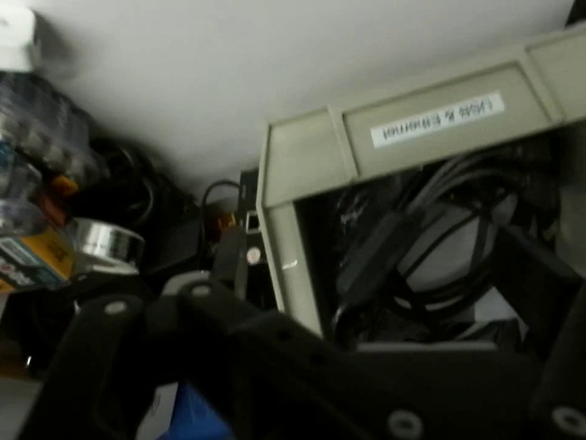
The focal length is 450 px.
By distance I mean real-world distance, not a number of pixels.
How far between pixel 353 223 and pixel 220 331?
0.674 ft

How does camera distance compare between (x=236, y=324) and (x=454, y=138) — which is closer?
(x=236, y=324)

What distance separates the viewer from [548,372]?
0.251ft

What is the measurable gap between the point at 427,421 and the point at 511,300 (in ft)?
0.30

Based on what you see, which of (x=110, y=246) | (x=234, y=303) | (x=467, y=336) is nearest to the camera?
(x=234, y=303)

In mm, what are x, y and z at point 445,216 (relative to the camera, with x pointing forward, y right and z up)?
(356, 122, 3)

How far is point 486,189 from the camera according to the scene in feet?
1.14

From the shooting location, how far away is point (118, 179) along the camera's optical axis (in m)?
0.31

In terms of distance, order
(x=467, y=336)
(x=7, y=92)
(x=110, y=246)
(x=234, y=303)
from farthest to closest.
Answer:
(x=467, y=336) > (x=110, y=246) > (x=7, y=92) > (x=234, y=303)

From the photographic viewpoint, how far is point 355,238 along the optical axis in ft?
0.95

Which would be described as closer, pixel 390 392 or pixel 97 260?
pixel 390 392

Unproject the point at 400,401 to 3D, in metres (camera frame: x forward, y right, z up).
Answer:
(0.070, 0.017, -0.028)

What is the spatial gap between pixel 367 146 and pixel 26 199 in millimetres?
189

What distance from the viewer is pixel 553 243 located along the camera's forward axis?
0.39m

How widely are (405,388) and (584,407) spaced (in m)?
0.03

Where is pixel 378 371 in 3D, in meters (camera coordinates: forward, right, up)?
(0.075, 0.015, -0.026)

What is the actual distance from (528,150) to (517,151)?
0.01 m

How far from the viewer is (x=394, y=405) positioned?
0.226ft

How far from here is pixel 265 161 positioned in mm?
262

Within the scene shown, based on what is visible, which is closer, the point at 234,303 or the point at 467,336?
the point at 234,303

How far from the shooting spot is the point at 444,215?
0.36 m

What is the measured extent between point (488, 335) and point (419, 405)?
0.46 meters

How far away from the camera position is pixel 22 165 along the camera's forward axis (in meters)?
0.25
